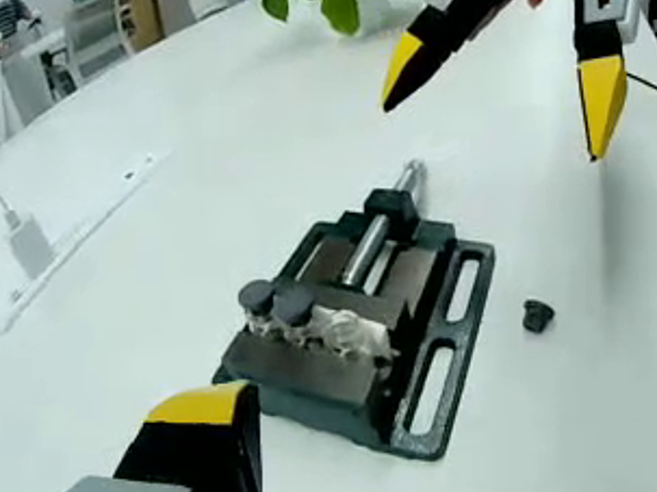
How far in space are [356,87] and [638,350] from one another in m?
0.464

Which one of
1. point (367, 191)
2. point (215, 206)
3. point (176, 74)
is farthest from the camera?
point (176, 74)

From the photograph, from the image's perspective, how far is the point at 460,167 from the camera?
0.379 m

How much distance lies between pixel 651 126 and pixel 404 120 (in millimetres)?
263

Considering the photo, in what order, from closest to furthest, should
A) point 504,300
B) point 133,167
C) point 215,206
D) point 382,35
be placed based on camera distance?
1. point 504,300
2. point 215,206
3. point 133,167
4. point 382,35

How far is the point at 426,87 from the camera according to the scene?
1.722 ft

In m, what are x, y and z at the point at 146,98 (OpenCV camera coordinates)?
(-0.337, -0.241, 0.742)

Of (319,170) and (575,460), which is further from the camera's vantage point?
(319,170)

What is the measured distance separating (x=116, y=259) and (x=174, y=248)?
65 mm

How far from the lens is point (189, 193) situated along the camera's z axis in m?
0.445

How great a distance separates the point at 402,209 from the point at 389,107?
64mm

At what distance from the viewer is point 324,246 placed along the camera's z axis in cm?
30.2

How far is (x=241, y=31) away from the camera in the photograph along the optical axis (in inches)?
39.43

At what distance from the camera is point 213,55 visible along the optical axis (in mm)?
870

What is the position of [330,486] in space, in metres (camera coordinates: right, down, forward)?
(-0.007, 0.116, 0.203)

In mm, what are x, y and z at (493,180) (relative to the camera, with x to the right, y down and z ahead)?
(134, -53, 354)

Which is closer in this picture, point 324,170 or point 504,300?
point 504,300

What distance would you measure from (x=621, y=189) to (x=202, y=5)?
1.786m

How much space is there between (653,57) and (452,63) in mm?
305

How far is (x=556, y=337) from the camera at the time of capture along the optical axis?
0.758ft

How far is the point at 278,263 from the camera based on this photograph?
0.337 m

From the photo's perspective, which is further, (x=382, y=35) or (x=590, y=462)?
(x=382, y=35)

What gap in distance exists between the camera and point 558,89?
46.5 centimetres
